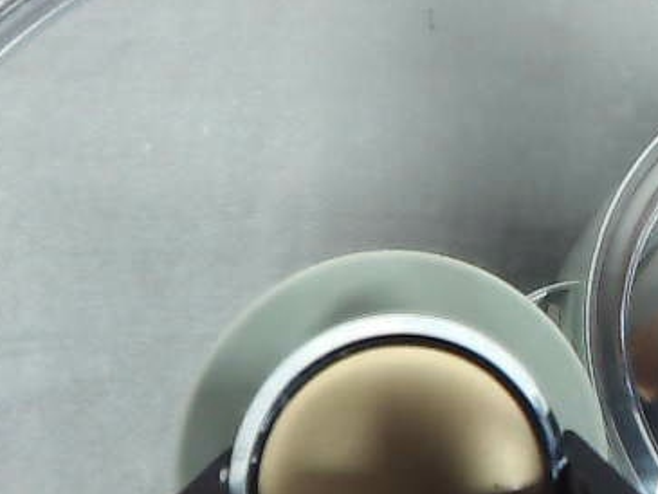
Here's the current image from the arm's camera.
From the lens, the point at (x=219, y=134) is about 51.8 cm away.
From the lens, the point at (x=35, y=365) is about 48.7 cm away.
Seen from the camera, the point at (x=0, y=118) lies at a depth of 54.6 cm.
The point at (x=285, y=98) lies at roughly 51.9 cm from the camera.
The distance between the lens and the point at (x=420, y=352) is 10.5 cm.
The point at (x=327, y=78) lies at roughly 51.9 cm from the camera.
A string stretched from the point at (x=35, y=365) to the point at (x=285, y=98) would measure 21.5 cm.
